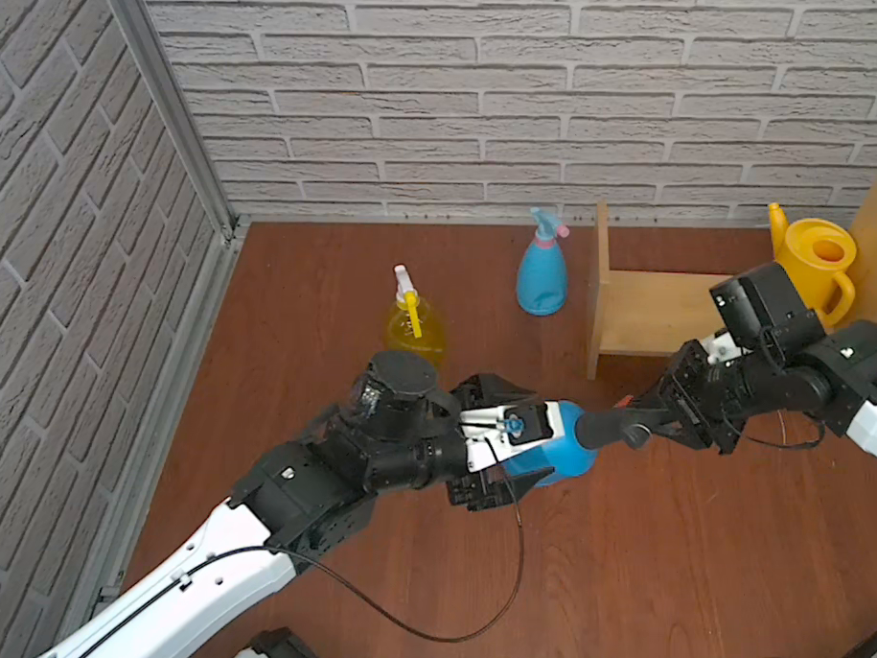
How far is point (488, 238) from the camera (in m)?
1.223
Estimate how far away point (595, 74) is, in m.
1.043
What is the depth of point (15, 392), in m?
0.751
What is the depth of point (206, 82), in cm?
105.7
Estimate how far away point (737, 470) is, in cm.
94.6
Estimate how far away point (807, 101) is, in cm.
107.9
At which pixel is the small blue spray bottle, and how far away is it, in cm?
(541, 281), 105.4 cm
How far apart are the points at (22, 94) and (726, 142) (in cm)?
96.4
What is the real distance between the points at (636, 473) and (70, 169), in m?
0.811
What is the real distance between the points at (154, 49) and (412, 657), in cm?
88.1
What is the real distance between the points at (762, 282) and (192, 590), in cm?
48.5
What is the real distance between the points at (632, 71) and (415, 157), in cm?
38.0
